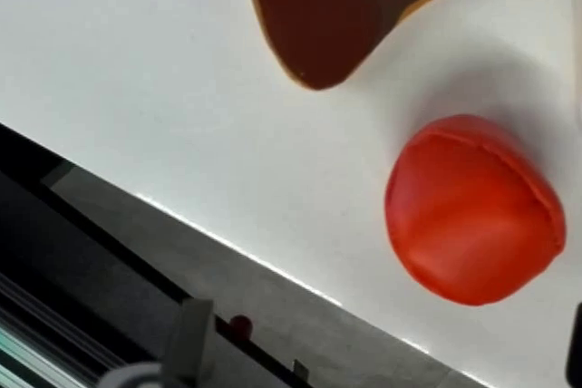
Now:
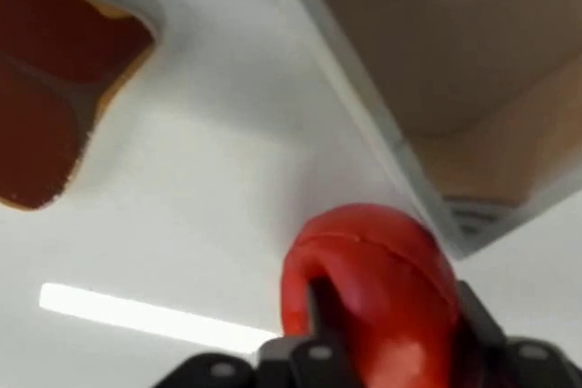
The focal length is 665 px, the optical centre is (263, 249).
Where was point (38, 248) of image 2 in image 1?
[294, 126]
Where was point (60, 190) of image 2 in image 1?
[341, 79]
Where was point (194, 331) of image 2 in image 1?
hidden
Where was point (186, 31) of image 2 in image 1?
out of view
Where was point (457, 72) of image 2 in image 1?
out of view
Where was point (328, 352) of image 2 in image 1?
on the gripper
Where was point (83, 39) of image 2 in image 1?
out of view
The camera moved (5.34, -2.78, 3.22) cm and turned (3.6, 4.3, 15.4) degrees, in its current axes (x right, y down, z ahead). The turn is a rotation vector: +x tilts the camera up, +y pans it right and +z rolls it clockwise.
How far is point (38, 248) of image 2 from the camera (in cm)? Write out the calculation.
Same point in image 1: (294, 126)
Lens distortion: small
Corrected for the turn = (294, 126) rotated by (-3.6, -4.3, -15.4) degrees = (217, 171)
Parallax in x = 217 - 38 = 179 px
Pixels from centre = 217 - 263 = -46 px
Depth = (focal length * move right - pixels from centre * move ahead) / parallax = (665 * 5.34 - (-46) * 3.22) / 179 = (3551.1 - (-148.12)) / 179 = 3699.22 / 179 = 20.7 cm
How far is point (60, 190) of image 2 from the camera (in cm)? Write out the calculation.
Same point in image 1: (341, 79)
Lens distortion: small
Corrected for the turn = (341, 79) rotated by (-3.6, -4.3, -15.4) degrees = (249, 115)
Parallax in x = 249 - 60 = 189 px
Pixels from centre = 249 - 263 = -14 px
Depth = (focal length * move right - pixels from centre * move ahead) / parallax = (665 * 5.34 - (-14) * 3.22) / 189 = (3551.1 - (-45.08)) / 189 = 3596.18 / 189 = 19.0 cm
